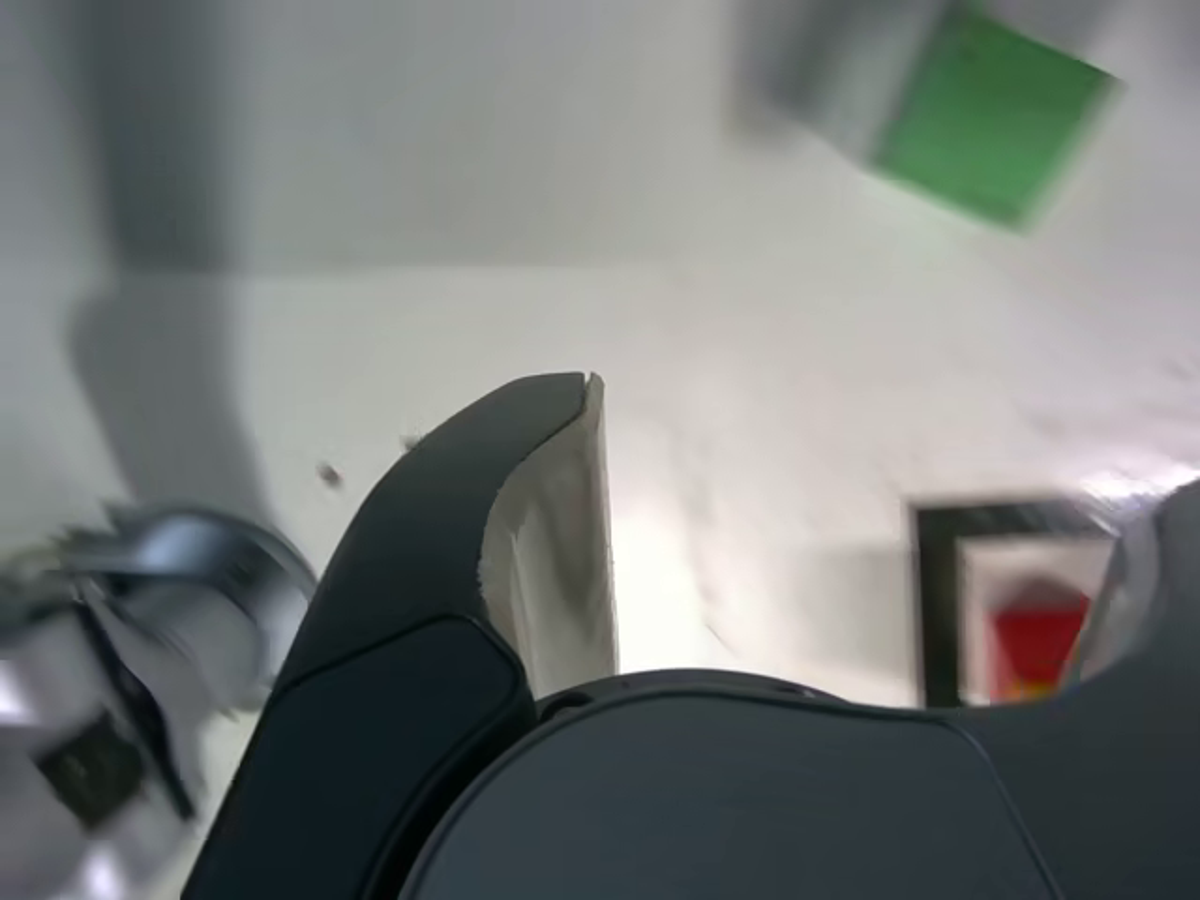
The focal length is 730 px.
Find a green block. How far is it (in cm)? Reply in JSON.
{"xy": [994, 113], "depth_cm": 18.2}
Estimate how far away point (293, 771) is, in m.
0.06
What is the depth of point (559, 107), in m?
0.24
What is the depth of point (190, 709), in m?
0.30
